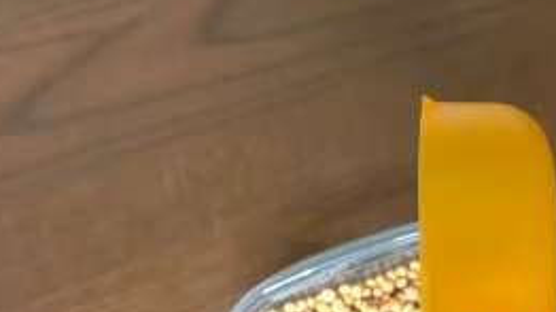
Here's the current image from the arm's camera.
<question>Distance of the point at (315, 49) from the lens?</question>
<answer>455 mm</answer>
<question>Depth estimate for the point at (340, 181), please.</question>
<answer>421 mm</answer>
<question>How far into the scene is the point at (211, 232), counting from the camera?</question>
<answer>426 mm</answer>
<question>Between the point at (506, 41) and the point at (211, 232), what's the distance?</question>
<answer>222 mm</answer>
